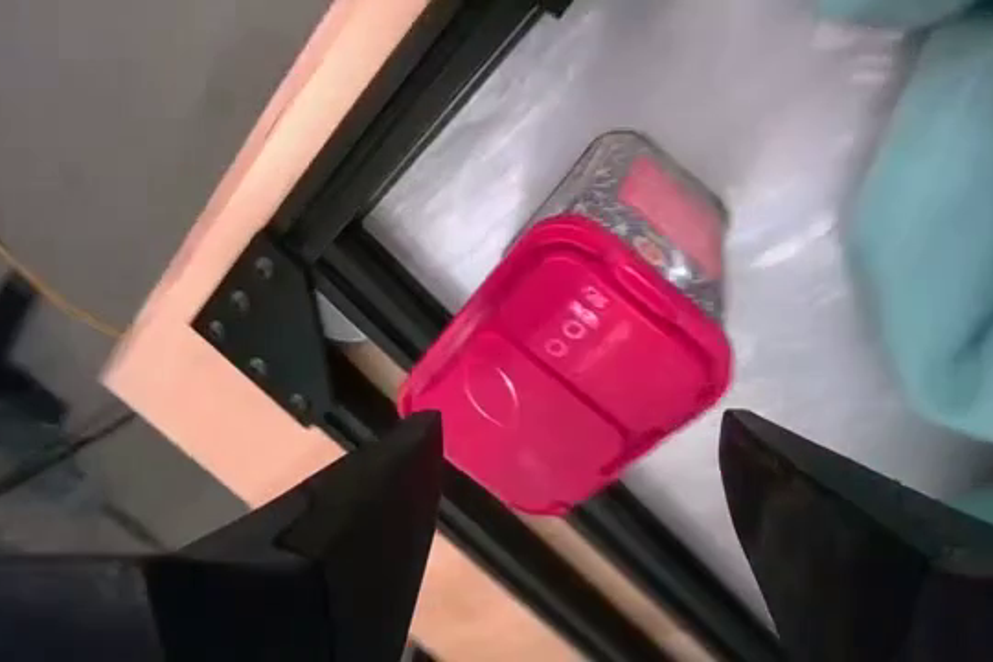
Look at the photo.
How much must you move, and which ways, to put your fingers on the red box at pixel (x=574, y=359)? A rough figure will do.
Left: 3 mm, then up: 15 mm, then forward: 3 mm
